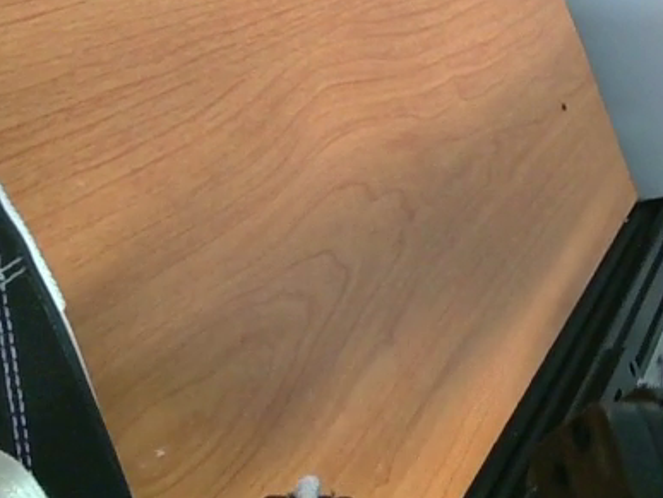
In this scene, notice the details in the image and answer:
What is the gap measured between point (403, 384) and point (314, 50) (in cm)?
15.8

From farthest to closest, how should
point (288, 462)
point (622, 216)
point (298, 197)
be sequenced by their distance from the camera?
point (622, 216) → point (298, 197) → point (288, 462)

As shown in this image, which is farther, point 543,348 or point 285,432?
point 543,348

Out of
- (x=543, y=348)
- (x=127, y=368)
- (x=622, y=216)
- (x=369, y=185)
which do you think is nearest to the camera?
(x=127, y=368)

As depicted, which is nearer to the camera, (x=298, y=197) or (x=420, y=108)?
(x=298, y=197)

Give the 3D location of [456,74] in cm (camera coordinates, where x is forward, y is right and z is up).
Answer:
(39.4, 7.1, 9.9)

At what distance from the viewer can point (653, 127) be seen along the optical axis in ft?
2.004

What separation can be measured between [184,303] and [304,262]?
0.063 metres

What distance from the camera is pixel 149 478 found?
0.700 feet

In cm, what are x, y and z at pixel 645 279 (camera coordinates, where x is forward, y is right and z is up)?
(54.1, 24.9, -2.5)

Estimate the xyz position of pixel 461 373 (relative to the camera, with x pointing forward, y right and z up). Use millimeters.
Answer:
(346, 67, -65)

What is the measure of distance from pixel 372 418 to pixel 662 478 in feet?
0.561

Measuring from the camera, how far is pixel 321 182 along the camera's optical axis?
0.297m

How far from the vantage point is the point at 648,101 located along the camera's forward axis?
0.604 m

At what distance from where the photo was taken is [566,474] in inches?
6.31

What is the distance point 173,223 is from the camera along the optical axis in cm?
23.9

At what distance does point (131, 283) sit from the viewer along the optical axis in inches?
8.74

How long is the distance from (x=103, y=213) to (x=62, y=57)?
0.052 meters

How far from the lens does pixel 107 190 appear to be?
0.729 ft

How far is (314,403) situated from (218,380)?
4.9cm

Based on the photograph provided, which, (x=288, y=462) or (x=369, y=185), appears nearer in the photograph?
(x=288, y=462)

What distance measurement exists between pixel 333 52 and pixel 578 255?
0.244 metres

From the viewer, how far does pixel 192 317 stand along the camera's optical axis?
237 mm
